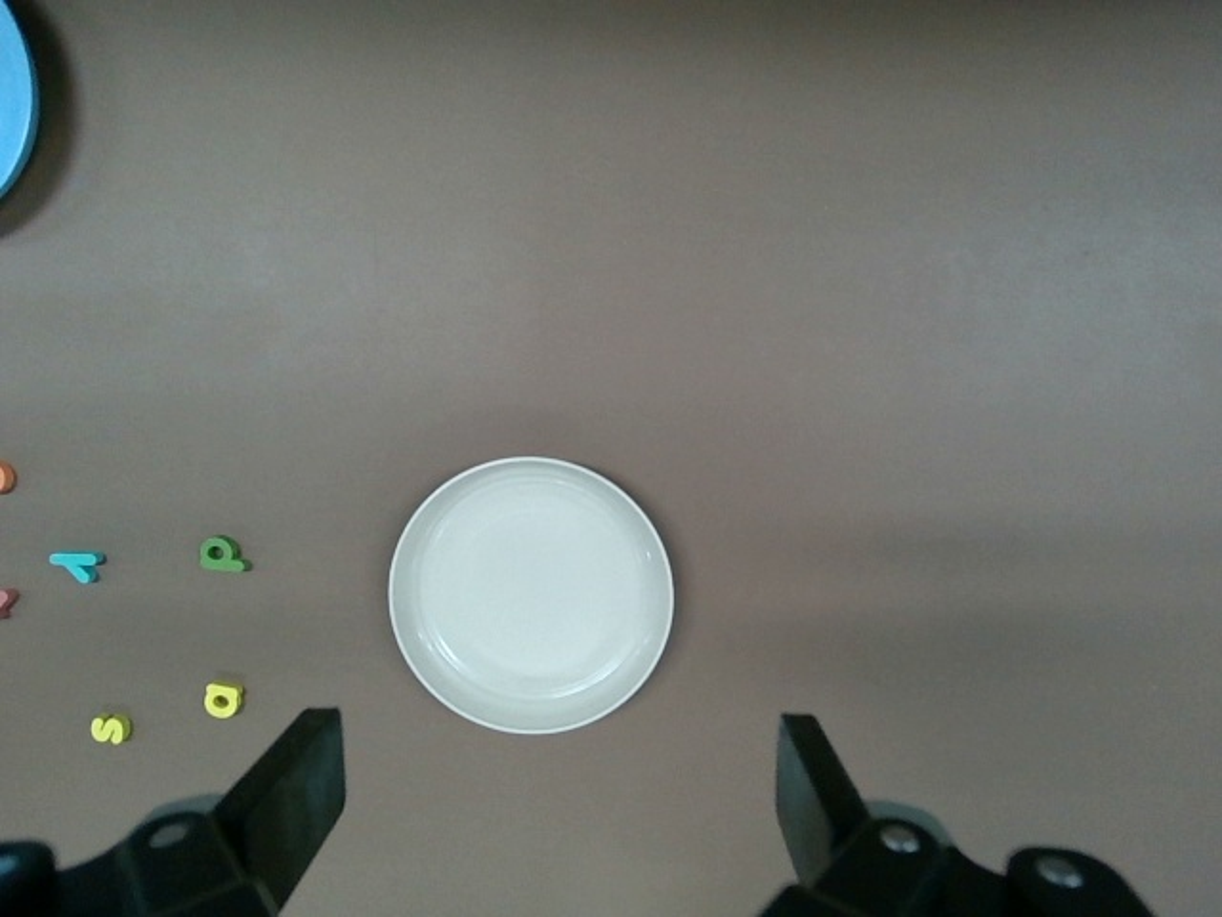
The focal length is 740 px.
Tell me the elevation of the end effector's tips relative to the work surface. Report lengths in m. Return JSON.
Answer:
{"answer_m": 0.37}
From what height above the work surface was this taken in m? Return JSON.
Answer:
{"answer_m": 0.52}
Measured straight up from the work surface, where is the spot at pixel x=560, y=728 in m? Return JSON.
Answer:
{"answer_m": 0.02}
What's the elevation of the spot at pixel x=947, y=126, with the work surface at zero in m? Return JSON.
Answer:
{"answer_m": 0.00}
